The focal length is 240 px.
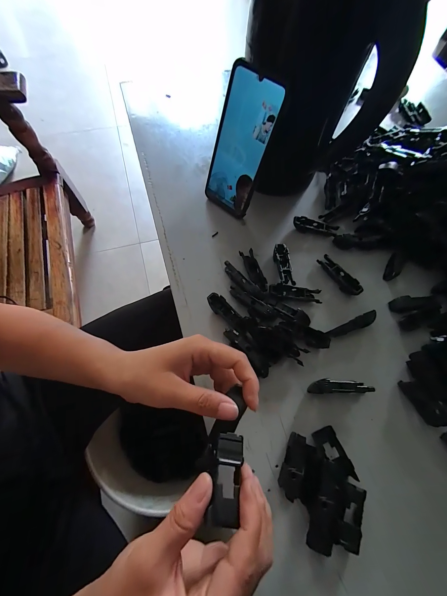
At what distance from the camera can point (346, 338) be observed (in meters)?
0.304

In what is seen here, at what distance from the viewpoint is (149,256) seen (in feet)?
3.450

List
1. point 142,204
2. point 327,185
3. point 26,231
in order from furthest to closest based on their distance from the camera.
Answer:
1. point 142,204
2. point 26,231
3. point 327,185

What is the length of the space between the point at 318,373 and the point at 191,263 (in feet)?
0.745

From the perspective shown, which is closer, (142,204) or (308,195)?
(308,195)

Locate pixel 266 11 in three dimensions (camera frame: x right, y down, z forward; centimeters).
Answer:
(4.3, -28.9, 23.7)

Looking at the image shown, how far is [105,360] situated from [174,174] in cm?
34.4

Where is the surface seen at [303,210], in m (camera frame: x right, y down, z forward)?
(0.133, -0.146, 0.391)

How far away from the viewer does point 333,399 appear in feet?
0.921

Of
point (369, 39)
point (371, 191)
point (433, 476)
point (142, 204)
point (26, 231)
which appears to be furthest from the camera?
point (142, 204)

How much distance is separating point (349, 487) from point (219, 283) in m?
0.270

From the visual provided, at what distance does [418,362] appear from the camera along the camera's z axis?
28.7cm

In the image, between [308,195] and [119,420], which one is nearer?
[308,195]

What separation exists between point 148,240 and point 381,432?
990 millimetres

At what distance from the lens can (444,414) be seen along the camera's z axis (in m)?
0.263

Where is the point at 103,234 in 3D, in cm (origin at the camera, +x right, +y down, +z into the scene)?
(-52.5, -27.7, 102.9)

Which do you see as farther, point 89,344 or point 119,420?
point 119,420

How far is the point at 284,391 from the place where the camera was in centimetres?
28.3

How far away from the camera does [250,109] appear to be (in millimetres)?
280

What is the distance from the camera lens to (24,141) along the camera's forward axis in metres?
0.682

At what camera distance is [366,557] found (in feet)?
0.743

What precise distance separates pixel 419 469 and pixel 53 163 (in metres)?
1.087

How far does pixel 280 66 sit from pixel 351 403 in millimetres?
392
